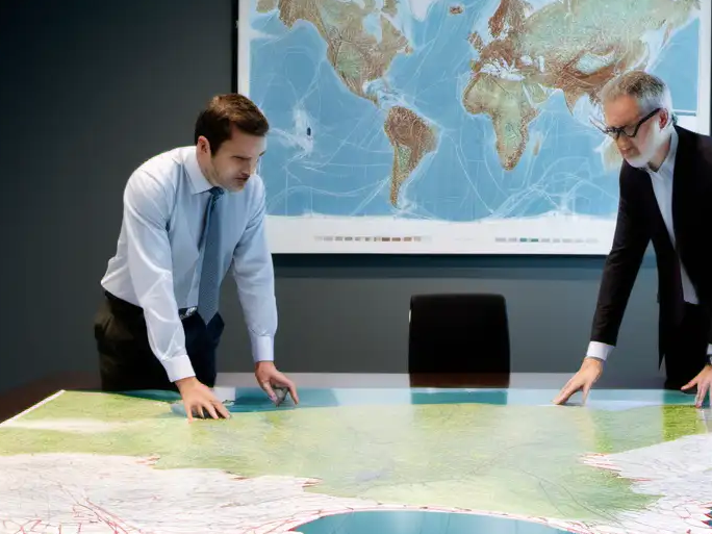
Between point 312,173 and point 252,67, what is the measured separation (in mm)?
576

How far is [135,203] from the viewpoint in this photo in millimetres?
2850

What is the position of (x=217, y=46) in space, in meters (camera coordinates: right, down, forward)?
(-0.66, -1.05, 4.94)

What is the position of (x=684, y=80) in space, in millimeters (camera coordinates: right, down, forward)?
(1546, -877, 4690)

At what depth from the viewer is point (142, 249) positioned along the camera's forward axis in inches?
112

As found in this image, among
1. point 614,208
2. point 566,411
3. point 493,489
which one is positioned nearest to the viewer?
point 493,489

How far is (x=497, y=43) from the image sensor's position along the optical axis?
477cm

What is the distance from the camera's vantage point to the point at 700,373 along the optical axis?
2.93 meters

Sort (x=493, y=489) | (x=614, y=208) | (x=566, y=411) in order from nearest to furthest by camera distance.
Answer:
1. (x=493, y=489)
2. (x=566, y=411)
3. (x=614, y=208)

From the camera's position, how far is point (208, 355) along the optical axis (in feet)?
10.5

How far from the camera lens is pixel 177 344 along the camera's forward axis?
109 inches

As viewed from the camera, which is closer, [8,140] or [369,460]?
[369,460]

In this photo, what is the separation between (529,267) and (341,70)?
1.29m

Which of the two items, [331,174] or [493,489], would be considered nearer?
[493,489]

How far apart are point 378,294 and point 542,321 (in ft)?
2.62

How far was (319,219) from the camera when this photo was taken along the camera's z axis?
16.1 ft

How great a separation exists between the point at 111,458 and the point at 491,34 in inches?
124

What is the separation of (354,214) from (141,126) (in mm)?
1103

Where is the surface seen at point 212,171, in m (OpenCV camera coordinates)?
(-0.39, -0.27, 2.89)

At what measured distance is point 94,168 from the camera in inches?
198

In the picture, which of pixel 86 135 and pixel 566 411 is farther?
pixel 86 135

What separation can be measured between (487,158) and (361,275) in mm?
819

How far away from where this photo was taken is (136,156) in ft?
16.4
